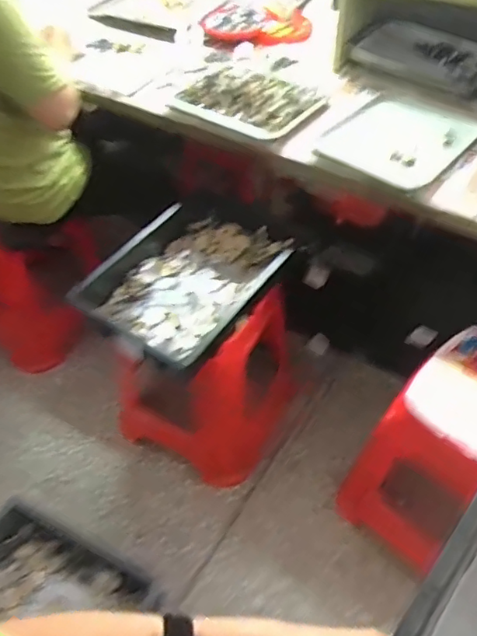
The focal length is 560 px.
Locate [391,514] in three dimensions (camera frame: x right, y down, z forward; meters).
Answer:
(0.318, 0.408, 1.180)

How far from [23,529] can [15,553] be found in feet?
0.171

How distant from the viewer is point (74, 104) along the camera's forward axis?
118.7cm

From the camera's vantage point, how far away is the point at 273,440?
5.048ft

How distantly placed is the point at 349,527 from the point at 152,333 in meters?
0.641

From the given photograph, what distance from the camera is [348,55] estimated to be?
1.334 meters

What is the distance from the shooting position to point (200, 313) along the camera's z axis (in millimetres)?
1177

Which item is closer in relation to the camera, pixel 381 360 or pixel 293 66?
pixel 293 66

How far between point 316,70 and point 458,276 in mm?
672

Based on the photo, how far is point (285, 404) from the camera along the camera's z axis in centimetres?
150.1

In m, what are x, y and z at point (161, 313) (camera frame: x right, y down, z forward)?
(-0.161, -0.009, 1.176)

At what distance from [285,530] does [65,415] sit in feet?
2.160

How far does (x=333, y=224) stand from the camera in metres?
1.377

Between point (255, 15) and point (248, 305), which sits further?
point (255, 15)

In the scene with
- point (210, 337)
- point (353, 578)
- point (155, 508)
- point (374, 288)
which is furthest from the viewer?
point (374, 288)

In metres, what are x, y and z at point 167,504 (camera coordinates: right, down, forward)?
(-0.174, 0.458, 1.405)

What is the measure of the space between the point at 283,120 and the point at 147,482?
943 mm

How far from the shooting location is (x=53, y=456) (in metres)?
1.474

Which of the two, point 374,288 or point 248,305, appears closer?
point 248,305

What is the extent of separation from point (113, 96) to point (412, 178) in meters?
0.710

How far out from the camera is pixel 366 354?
5.462ft

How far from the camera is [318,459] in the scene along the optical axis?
1427mm

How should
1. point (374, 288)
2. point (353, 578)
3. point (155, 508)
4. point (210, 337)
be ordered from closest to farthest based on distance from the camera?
1. point (210, 337)
2. point (353, 578)
3. point (155, 508)
4. point (374, 288)
